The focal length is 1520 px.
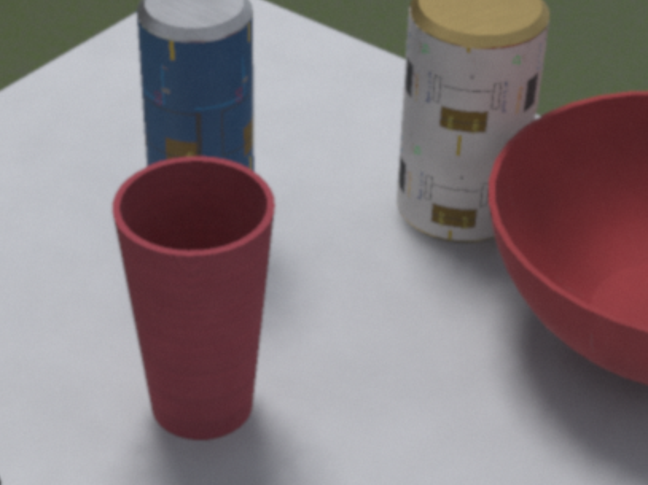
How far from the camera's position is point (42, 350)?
2.318ft

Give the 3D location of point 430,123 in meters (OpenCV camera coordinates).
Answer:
(0.051, -0.057, 0.734)

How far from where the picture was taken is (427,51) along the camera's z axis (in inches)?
28.10

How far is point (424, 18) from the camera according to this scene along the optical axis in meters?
0.712

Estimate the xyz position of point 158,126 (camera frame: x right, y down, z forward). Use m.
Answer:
(-0.078, -0.054, 0.712)

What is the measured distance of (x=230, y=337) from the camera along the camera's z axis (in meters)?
0.624

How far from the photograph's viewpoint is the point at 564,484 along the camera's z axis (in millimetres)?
649

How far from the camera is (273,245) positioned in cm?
77.1

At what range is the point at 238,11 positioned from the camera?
688 millimetres

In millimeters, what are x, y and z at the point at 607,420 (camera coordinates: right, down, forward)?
(127, 80, 680)

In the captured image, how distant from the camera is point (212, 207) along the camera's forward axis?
0.646 meters

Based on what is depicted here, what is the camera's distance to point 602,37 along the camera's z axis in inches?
83.24
